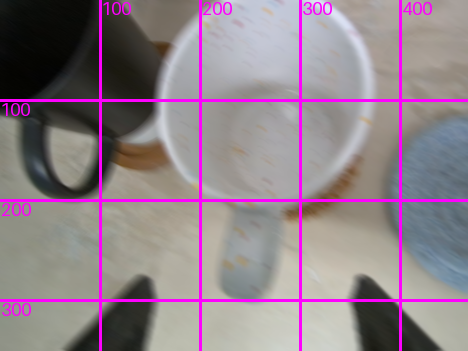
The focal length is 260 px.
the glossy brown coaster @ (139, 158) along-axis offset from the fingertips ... 130 millimeters
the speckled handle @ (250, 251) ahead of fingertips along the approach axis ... 12 millimeters
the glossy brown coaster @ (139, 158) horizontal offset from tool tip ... left: 93 millimeters
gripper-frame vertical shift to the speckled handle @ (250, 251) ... up: 7 millimeters
